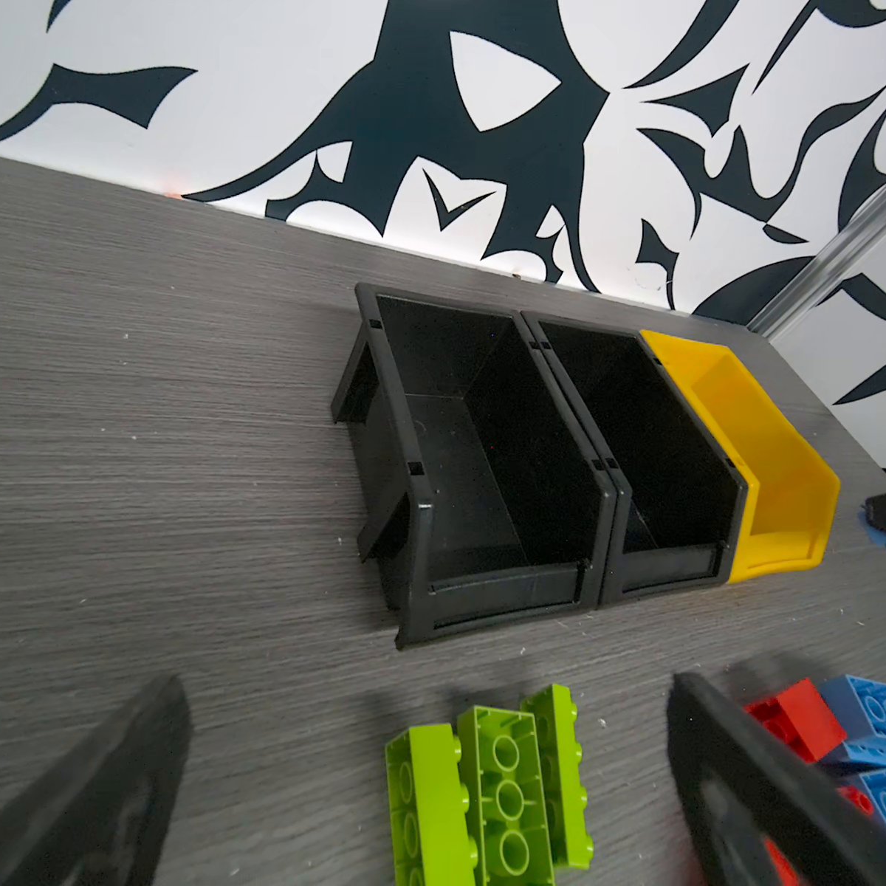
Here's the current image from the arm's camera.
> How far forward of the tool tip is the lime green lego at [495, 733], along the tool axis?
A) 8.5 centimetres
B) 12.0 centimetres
A
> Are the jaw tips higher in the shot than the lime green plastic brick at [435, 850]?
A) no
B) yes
B
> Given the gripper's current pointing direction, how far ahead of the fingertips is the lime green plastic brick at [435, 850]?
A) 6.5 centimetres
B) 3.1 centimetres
B
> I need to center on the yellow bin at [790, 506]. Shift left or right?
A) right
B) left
A
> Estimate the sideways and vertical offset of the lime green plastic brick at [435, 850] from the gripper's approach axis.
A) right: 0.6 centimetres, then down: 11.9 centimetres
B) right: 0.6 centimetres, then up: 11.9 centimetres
A
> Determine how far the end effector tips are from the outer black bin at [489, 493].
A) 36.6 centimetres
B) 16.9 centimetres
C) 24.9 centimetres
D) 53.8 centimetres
C
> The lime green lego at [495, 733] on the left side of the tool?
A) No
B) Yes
A
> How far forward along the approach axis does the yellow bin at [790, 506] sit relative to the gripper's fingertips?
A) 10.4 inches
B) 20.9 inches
A
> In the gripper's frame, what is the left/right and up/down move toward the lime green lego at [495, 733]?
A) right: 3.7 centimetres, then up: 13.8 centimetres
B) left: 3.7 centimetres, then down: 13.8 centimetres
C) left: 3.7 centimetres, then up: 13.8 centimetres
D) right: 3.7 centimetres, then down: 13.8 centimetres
D
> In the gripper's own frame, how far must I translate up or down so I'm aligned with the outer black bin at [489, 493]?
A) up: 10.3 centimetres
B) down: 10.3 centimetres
B
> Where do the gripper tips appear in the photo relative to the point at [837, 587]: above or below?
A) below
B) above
A
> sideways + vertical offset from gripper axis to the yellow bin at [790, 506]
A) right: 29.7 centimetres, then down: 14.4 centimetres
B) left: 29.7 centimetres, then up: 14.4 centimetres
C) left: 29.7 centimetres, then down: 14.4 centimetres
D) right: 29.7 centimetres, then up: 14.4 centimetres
A
